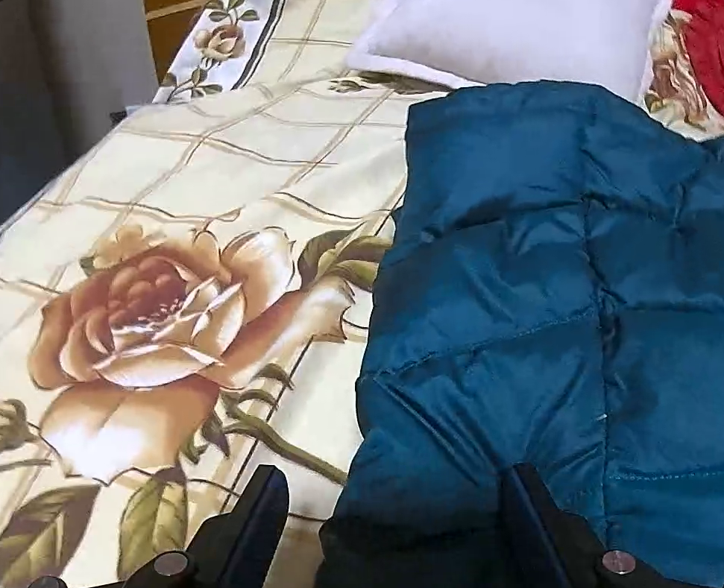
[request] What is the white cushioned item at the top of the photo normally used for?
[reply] Resting your head
[request] The surface at (426, 260) and the surface at (540, 488): which is further from the camera?
[reply] surface at (426, 260)
[request] which one closer to camera, the cream rose-print cover @ (98, 303) or the surface at (68, 536)?
[reply] surface at (68, 536)
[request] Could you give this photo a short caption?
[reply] Robot gripper over a quilted teal item on a bed
[request] how much farther is the surface at (376, 40) compared to the surface at (72, 240)
Answer in centimetres. Just the number.
[reply] 23.2
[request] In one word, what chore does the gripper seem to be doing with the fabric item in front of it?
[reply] Folding
